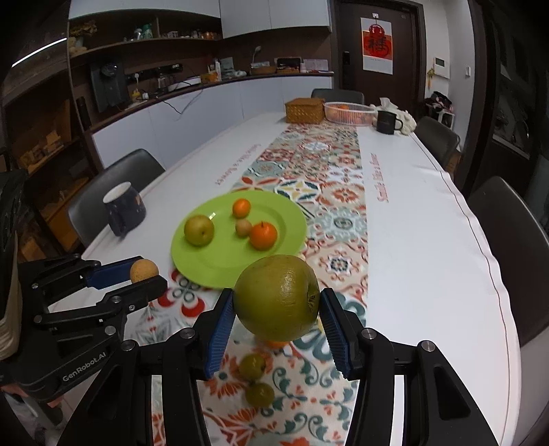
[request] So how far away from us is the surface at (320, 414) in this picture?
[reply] 15.1 centimeters
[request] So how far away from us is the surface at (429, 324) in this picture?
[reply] 20.2 centimeters
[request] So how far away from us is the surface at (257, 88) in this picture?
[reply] 168.5 centimeters
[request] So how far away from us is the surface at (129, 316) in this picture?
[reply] 24.1 centimeters
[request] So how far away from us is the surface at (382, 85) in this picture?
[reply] 163.5 centimeters
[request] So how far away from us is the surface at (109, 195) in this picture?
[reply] 36.0 centimeters
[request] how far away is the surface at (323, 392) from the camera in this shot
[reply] 16.9 centimeters
